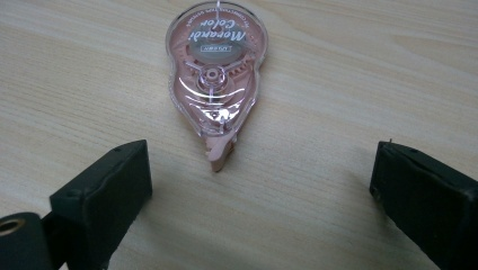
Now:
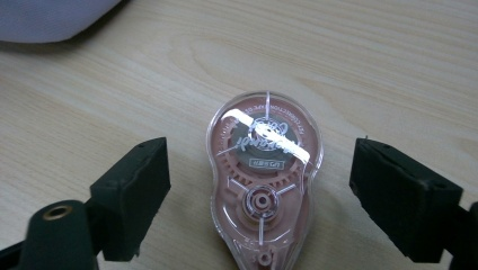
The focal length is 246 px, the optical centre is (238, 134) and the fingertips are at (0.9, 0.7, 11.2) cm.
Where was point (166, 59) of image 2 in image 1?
out of view
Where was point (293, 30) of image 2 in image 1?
out of view
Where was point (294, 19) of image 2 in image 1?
out of view
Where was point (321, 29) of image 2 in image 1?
out of view
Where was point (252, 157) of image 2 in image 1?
[203, 45]
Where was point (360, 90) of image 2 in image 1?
[307, 5]
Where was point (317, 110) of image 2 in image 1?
[268, 23]
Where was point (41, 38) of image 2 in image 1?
out of view
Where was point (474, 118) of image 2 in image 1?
[406, 19]
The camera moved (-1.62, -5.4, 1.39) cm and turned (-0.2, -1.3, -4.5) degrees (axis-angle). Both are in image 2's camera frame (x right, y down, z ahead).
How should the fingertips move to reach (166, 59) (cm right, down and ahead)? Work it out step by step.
Same point in image 1: out of view, so can't triangulate
Depth by eye ≈ 15.0 cm
Right of the camera = (x − centre x) × depth / focal length = (166 − 238) × 15.0 / 246 = -4.4 cm
Down from the camera = (y − centre y) × depth / focal length = (59 − 134) × 15.0 / 246 = -4.6 cm
From the fingertips = (right, down, depth) − fingertips = (-4.4, -4.6, 15.0) − (0.9, 0.7, 11.2) = (-5.3, -5.3, 3.8) cm
Would closing now pinch that exact spot? no
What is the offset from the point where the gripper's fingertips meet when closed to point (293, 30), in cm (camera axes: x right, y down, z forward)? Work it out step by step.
Same point in image 1: out of view, so can't triangulate
Depth by eye ≈ 16.3 cm
Right of the camera = (x − centre x) × depth / focal length = (293 − 238) × 16.3 / 246 = 3.6 cm
Down from the camera = (y − centre y) × depth / focal length = (30 − 134) × 16.3 / 246 = -6.9 cm
From the fingertips = (right, down, depth) − fingertips = (3.6, -6.9, 16.3) − (0.9, 0.7, 11.2) = (2.7, -7.6, 5.1) cm
Would closing now pinch that exact spot? no
